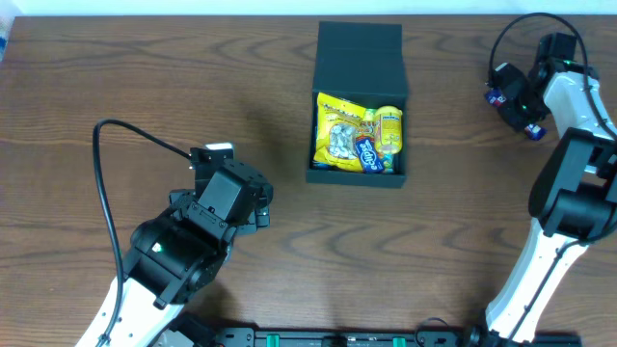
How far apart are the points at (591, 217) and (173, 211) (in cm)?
55.1
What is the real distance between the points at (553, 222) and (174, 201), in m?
0.507
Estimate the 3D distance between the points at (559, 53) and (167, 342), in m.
0.794
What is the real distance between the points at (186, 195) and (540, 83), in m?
0.584
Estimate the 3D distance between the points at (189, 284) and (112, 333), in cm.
8.2
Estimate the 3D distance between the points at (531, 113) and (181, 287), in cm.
71.3
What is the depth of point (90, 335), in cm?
41.9
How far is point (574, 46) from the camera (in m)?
0.755
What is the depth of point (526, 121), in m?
0.870
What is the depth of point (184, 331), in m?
0.683
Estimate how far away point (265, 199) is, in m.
0.629
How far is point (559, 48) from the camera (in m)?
0.757
